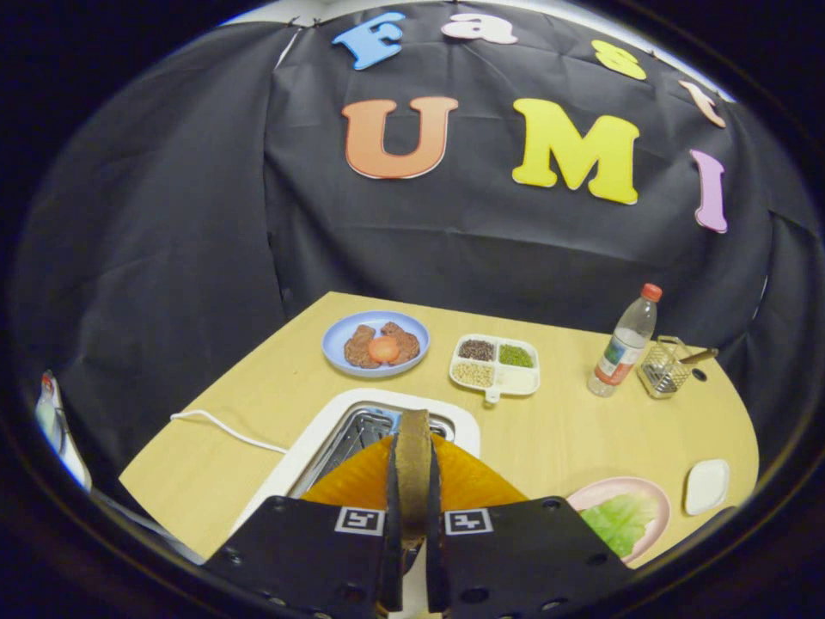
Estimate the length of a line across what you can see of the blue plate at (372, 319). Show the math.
Actual span ~ 20.6 cm
Opposite edges: (321, 344), (429, 344)
Span in the image = 429 - 321 = 108 px
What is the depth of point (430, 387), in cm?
43.9
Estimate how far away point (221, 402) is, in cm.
33.9
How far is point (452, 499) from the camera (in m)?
0.076
